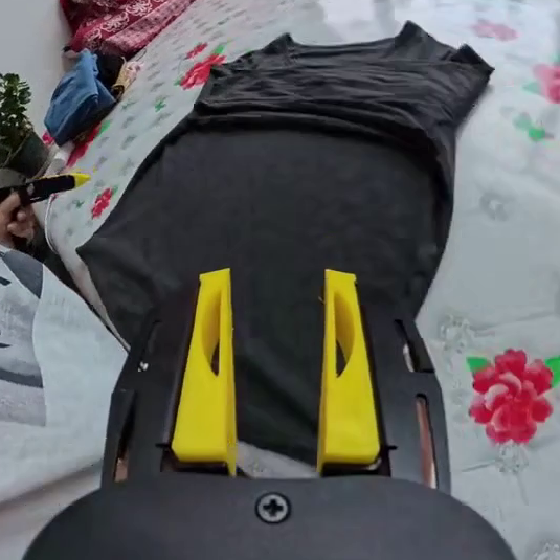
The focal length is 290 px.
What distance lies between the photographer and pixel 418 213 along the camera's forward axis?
23.1 cm

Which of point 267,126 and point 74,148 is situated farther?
point 74,148

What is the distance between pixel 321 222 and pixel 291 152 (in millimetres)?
108

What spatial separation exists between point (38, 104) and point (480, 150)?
5.640 ft

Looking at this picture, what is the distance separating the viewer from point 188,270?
0.315 meters

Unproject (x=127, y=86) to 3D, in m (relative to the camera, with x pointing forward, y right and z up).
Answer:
(0.708, -0.461, 0.598)

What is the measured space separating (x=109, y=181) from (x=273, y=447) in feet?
1.855

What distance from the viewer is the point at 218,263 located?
302mm

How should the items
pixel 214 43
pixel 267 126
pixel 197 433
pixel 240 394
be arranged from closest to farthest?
1. pixel 197 433
2. pixel 240 394
3. pixel 267 126
4. pixel 214 43

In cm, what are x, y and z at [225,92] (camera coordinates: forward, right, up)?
(41.0, -8.4, 30.1)

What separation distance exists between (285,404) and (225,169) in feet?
0.931

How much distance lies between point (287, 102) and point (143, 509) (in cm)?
39.2

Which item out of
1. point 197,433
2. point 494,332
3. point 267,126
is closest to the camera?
point 197,433

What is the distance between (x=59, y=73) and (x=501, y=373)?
184.1cm

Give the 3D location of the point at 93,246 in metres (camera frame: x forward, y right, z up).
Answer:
(0.414, -0.301, 0.055)

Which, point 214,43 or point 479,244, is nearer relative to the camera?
point 479,244

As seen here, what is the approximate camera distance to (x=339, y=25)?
39.1cm

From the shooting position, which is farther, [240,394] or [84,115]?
[84,115]

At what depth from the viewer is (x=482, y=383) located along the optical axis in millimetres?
177

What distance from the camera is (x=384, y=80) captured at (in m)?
0.276

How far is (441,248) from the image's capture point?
21.3 cm

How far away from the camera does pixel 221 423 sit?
64mm

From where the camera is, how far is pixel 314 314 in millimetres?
240
